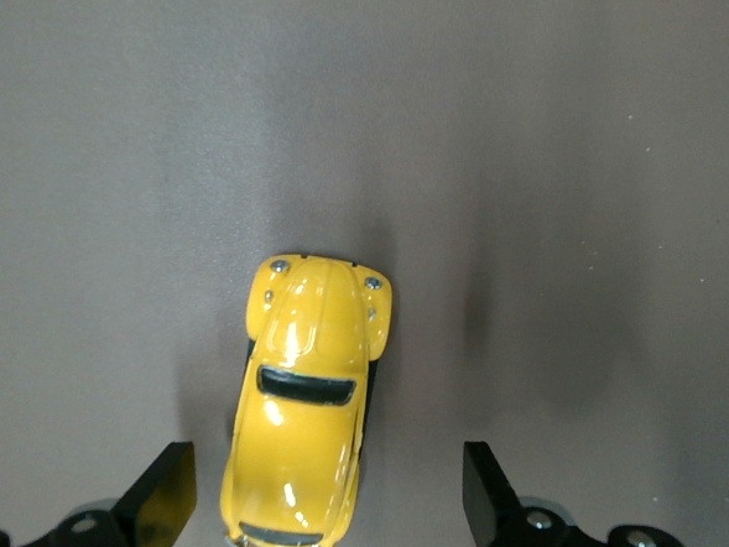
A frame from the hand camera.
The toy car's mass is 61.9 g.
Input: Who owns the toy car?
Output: The photo can't tell.
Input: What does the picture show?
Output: A yellow toy car lies on a plain grey surface, with two black gripper fingers at the bottom edge of the view.
Input: How far off is the spot at pixel [701, 292] from the spot at pixel [359, 228]? Report lengths in cm.
Output: ~12.7cm
Input: what's the real distance the spot at pixel [569, 293] to the beetle car near [308, 392]
Report lengths in cm.
Output: ~10.0cm
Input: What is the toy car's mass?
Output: 61.9 g
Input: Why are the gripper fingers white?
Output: They aren't white; they're black.
